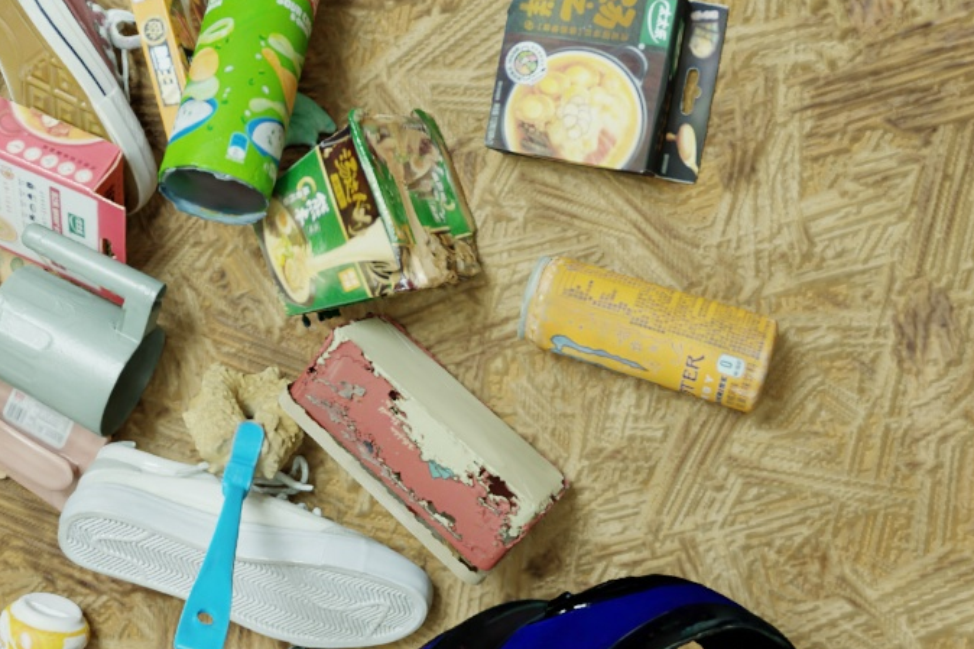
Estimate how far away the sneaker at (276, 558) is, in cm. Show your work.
Opposite edges: (73, 487), (426, 619)
Real size parallel to the image plane ≈ 24.6 cm
Size in the image = √((426 − 73)² + (619 − 487)²) = 377 px
Focal length ≈ 1330 px
Depth = focal length × real size ÷ size in the image = 1330 × 24.6 ÷ 377 = 86.8 cm
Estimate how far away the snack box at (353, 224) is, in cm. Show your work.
Opposite edges: (259, 244), (458, 178)
Real size parallel to the image plane ≈ 13.1 cm
Size in the image = √((458 − 259)² + (244 − 178)²) = 210 px
Depth = focal length × real size ÷ size in the image = 1330 × 13.1 ÷ 210 = 83.0 cm
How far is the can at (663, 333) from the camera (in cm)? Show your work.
Opposite edges: (523, 295), (768, 368)
Real size parallel to the image plane ≈ 15.3 cm
Size in the image = √((768 − 523)² + (368 − 295)²) = 256 px
Depth = focal length × real size ÷ size in the image = 1330 × 15.3 ÷ 256 = 79.5 cm
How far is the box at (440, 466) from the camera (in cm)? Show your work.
Opposite edges: (321, 350), (526, 534)
Real size parallel to the image plane ≈ 16.9 cm
Size in the image = √((526 − 321)² + (534 − 350)²) = 275 px
Depth = focal length × real size ÷ size in the image = 1330 × 16.9 ÷ 275 = 81.7 cm
